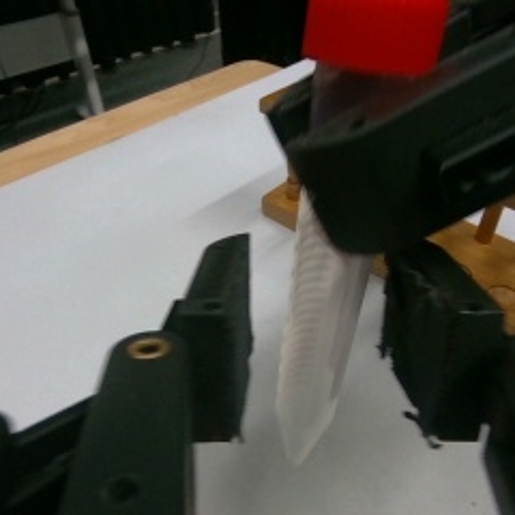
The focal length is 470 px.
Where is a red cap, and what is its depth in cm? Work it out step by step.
Position in the image: (372, 37)
Edges: (305, 37), (443, 37)
Size in the image = 443 - 305 = 138 px
Real size ~ 1.7 cm
Distance = focal length * real size / size in the image = 470 * 1.7 / 138 = 5.8 cm
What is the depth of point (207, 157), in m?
0.390
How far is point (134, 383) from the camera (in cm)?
7.6
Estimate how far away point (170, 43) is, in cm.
234.3
